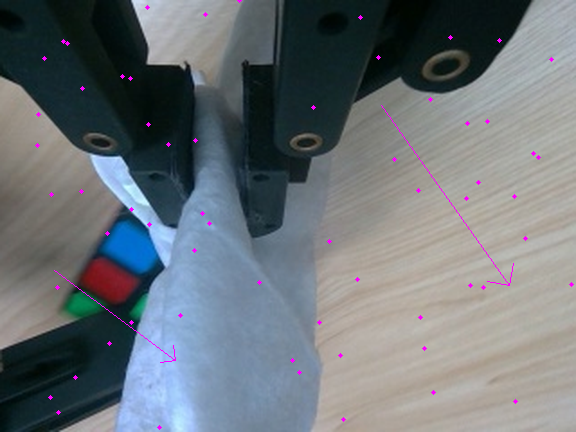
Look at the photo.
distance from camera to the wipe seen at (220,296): 57 millimetres
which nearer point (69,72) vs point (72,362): Point (69,72)
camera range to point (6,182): 171 millimetres
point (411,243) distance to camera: 165 millimetres
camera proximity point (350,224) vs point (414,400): Point (350,224)
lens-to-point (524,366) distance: 198 millimetres
